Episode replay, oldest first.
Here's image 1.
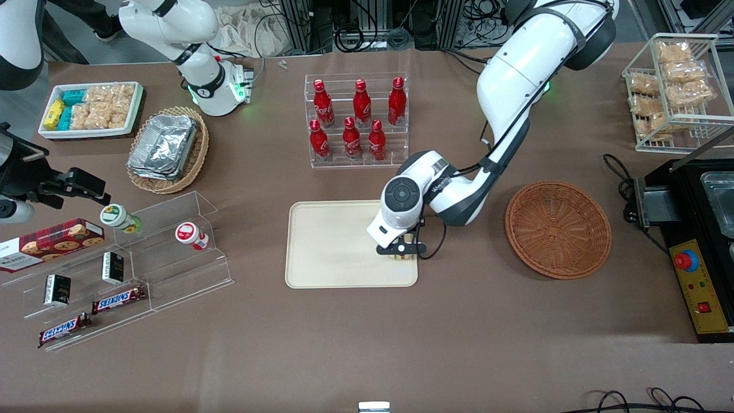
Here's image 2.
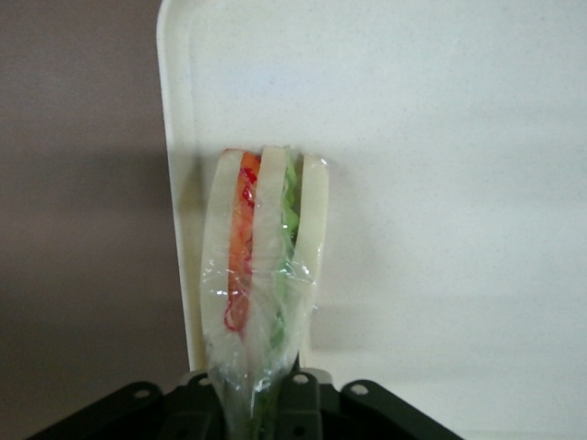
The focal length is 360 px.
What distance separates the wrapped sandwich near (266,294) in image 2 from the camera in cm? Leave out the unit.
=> 12.6
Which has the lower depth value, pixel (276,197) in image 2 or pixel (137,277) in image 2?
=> pixel (276,197) in image 2
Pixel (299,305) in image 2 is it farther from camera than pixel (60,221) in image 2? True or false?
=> false
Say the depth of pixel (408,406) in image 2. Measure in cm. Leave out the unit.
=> 9.8
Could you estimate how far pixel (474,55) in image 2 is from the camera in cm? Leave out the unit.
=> 16.2
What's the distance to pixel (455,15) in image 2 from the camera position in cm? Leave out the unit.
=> 15.8
